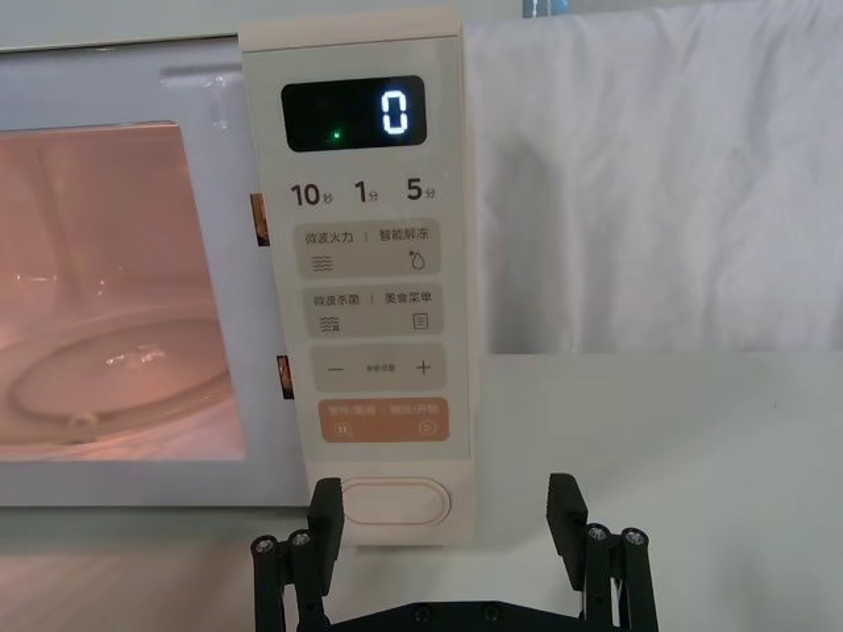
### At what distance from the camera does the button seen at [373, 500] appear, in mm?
253 mm, roughly.

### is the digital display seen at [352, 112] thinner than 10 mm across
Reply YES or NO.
NO

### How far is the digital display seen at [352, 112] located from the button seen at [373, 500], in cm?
I get 17.6 cm.

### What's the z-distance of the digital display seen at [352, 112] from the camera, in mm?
190 mm from the camera.

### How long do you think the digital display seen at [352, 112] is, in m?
I make the digital display seen at [352, 112] about 0.052 m.

